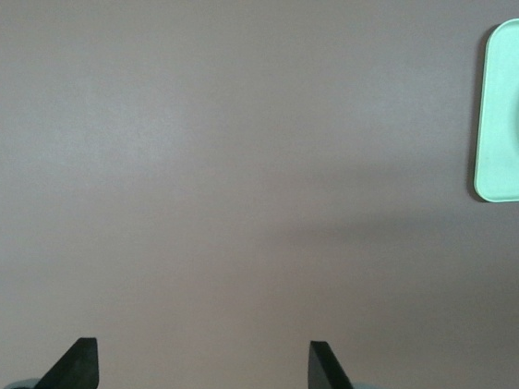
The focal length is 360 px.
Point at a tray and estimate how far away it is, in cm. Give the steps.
Position in the image: (497, 152)
Opposite edges: (496, 28), (496, 201)
Span in the image = 201 - 28 = 173 px
Physical span ≈ 25.8 cm
Distance from the camera = focal length · physical span / span in the image = 360 · 25.8 / 173 = 53.7 cm
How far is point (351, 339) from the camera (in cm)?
62.8
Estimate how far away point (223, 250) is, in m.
0.605
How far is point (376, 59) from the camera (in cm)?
53.9
